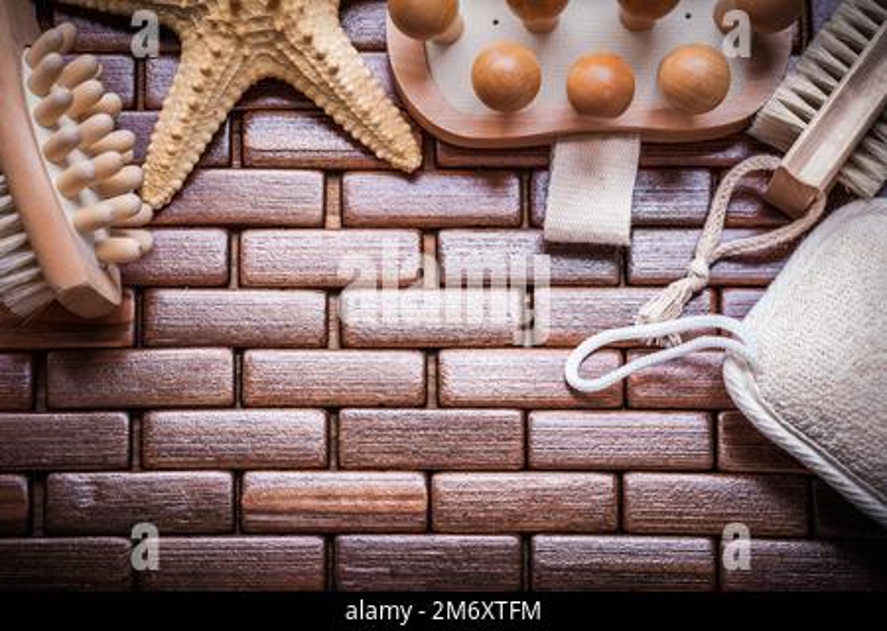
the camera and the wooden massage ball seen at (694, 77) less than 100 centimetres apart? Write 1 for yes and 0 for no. 1
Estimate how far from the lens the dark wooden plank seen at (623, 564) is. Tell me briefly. Around 46.9 centimetres.
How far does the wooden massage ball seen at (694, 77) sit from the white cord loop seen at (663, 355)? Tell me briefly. Around 9.0 centimetres.
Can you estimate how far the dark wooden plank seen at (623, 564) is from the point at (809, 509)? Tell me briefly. Roughly 6.5 centimetres.
